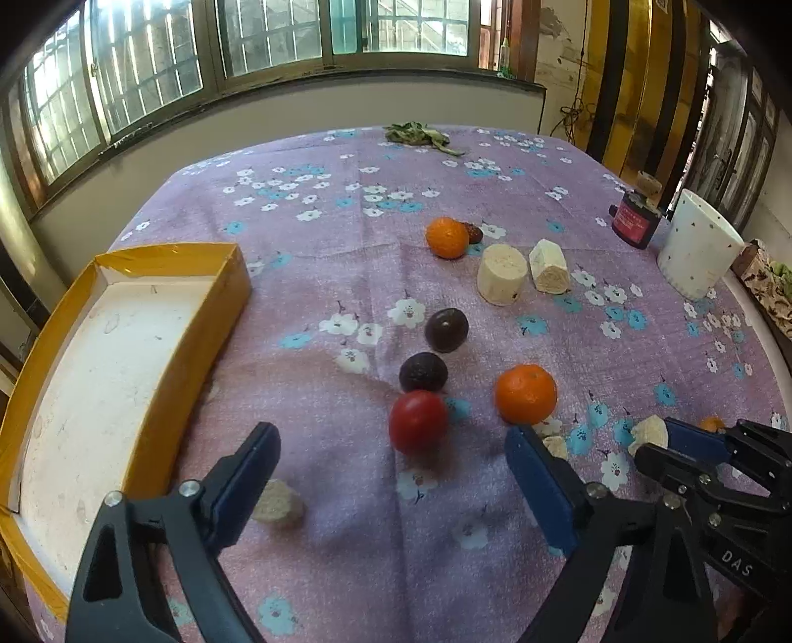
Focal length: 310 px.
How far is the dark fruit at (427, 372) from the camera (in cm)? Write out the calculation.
True size ≈ 2.6 cm
Edges: (399, 372), (448, 372)
Size in pixels = 448 − 399 = 49 px
Distance from the camera = focal length × true size ÷ size in pixels = 310 × 2.6 ÷ 49 = 16.4 cm
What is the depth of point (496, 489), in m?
0.136
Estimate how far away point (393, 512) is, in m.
0.133
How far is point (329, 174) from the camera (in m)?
0.357
